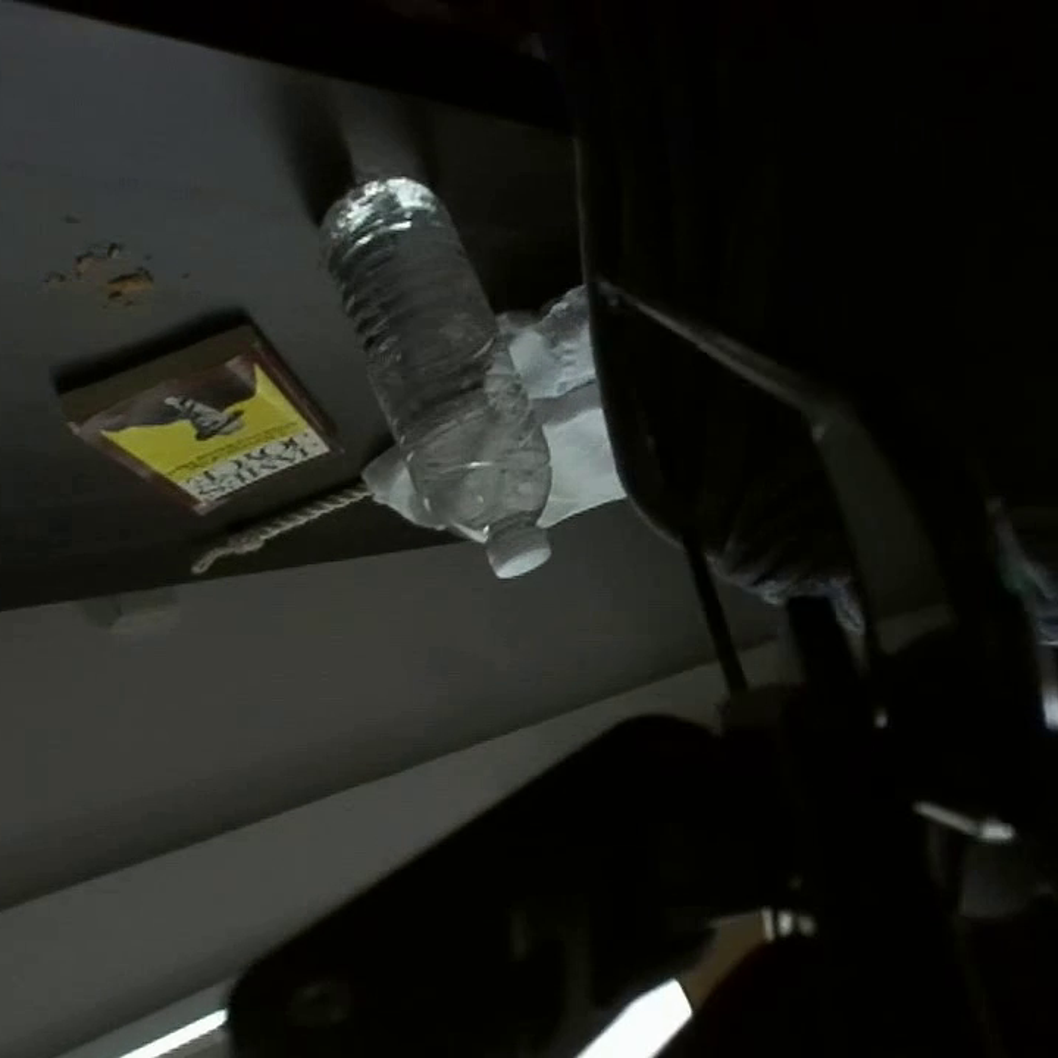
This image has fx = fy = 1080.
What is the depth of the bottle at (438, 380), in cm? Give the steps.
Physical span ≈ 6.5 cm
Opposite edges: (381, 405), (508, 351)
Apparent span = √((508 - 381)² + (405 - 351)²) = 138 px
Depth = focal length · physical span / apparent span = 1080 · 6.5 / 138 = 50.9 cm
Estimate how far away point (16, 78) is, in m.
0.37
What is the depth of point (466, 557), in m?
1.46
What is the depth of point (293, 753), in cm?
120.4
